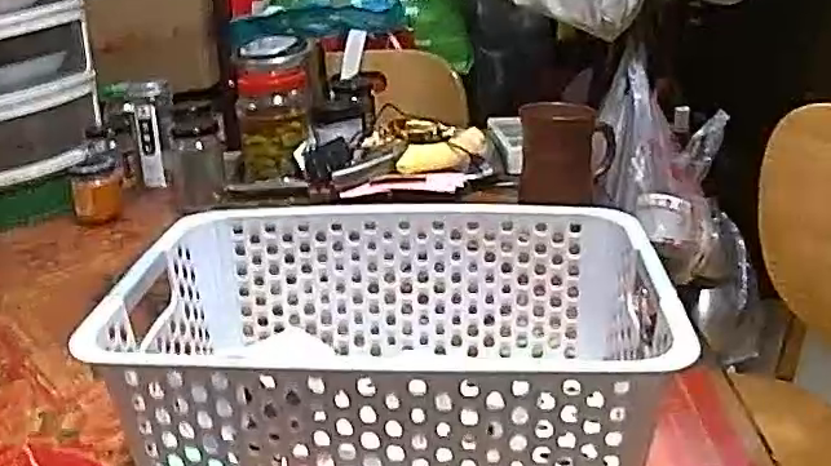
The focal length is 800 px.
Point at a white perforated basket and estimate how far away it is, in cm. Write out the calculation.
Location: (454, 369)
Endpoints: (102, 373), (673, 373)
Apparent span = 673 - 102 = 571 px
True span ≈ 27.7 cm
Depth = focal length * true span / apparent span = 800 * 27.7 / 571 = 38.8 cm
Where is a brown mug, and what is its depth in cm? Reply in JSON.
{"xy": [562, 172], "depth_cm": 86.6}
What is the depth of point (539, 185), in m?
0.883
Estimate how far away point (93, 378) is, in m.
0.622
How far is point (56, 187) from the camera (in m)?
1.002
